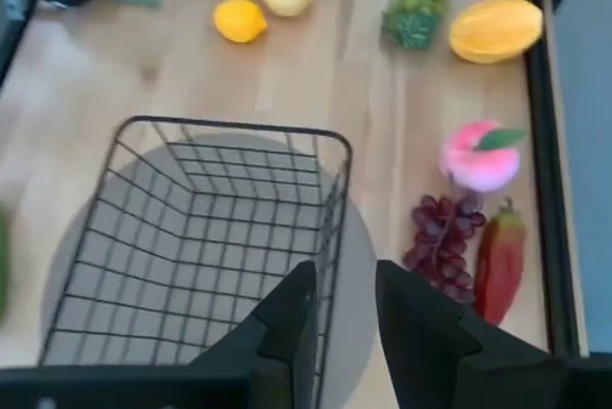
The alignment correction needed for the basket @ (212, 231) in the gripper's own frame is 12.2 centimeters to the left and 11.9 centimeters down.
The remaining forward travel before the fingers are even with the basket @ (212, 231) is 32.8 centimeters.
